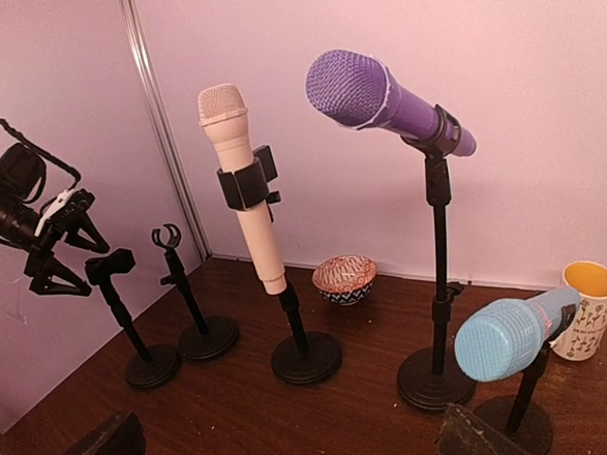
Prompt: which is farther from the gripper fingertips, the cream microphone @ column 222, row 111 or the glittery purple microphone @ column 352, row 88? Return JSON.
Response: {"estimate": "cream microphone"}

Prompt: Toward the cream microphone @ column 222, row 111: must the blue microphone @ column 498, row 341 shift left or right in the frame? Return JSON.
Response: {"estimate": "left"}

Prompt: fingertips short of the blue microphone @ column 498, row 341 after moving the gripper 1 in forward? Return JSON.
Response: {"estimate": true}

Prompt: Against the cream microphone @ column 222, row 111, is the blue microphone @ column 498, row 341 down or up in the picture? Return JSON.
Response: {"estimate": "down"}

